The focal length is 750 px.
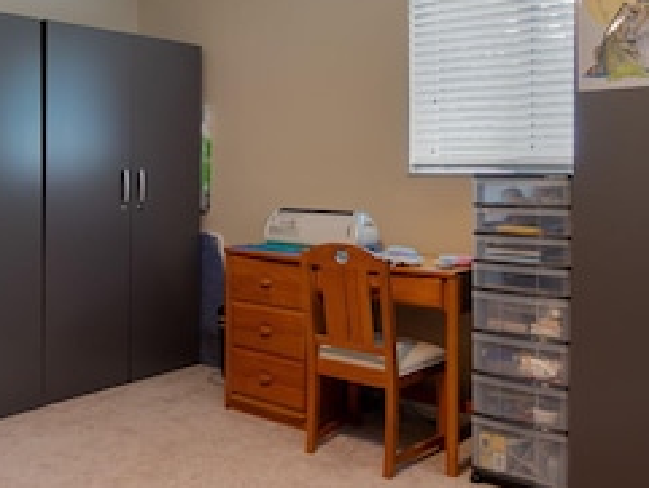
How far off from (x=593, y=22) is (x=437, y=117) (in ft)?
3.48

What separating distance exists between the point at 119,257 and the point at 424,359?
1747mm

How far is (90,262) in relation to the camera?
386 cm

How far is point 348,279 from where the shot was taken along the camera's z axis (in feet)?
10.2

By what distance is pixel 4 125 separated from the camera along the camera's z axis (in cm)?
337

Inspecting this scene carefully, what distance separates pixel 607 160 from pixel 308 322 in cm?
131

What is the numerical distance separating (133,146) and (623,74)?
2435 mm

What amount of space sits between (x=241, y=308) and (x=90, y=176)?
105 cm

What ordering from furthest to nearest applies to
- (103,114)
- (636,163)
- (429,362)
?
(103,114), (429,362), (636,163)

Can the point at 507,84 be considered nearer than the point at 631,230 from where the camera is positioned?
No

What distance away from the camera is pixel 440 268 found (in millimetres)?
3284

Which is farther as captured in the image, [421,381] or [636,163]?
[421,381]

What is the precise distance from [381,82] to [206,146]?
1226 millimetres

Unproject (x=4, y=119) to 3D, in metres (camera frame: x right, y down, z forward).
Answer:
(-1.54, -0.59, 3.37)

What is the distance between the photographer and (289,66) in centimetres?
415

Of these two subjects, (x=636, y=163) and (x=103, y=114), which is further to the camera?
(x=103, y=114)

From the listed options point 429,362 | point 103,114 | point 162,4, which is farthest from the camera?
point 162,4

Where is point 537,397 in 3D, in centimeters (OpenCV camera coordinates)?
(73, 54, 302)

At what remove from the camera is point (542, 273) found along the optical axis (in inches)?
117

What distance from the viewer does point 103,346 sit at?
156 inches

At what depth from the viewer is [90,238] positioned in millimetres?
3851

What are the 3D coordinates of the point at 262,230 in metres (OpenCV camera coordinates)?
(-0.39, -0.09, 4.40)

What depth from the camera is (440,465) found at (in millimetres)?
3309
